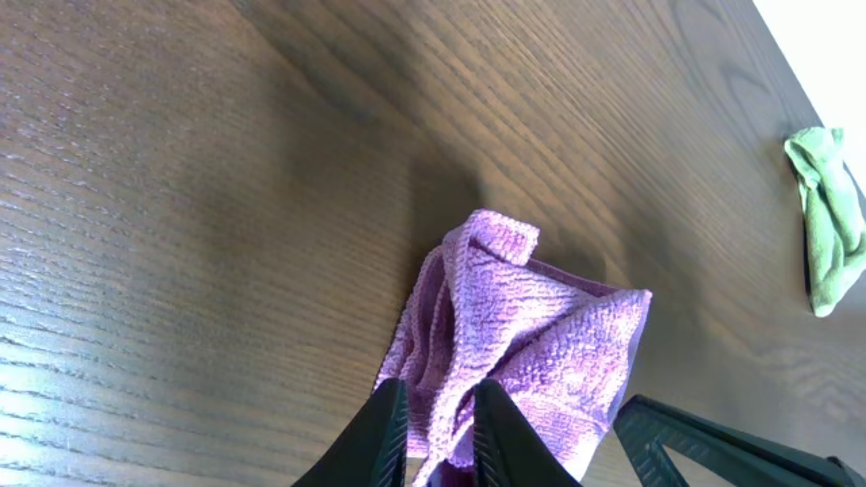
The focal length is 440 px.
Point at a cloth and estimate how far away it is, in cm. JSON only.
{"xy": [506, 319], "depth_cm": 17.3}
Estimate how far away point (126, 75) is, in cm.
15.3
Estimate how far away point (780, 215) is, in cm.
49.3
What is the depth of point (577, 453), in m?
0.189
